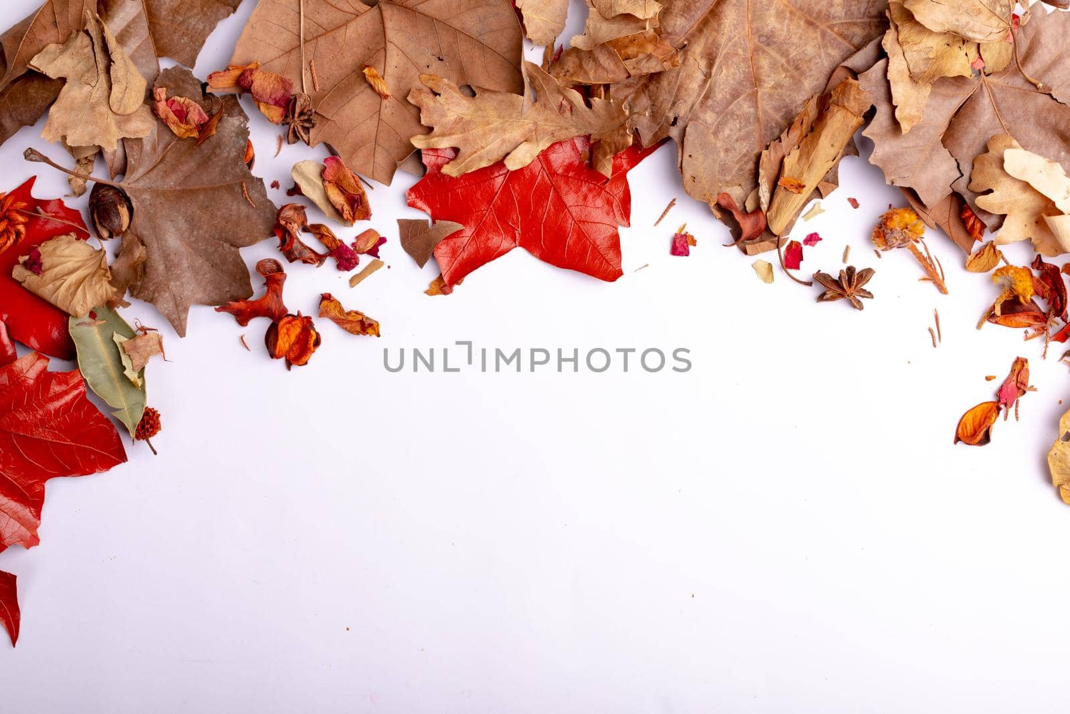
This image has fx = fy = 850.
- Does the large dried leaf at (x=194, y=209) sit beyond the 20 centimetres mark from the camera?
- Yes
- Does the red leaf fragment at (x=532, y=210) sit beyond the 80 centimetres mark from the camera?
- No
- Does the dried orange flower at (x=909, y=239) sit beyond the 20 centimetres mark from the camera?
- Yes
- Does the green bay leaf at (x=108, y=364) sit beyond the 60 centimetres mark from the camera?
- No
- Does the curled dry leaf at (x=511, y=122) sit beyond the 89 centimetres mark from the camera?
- No
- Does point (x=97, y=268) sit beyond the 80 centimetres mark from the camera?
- No
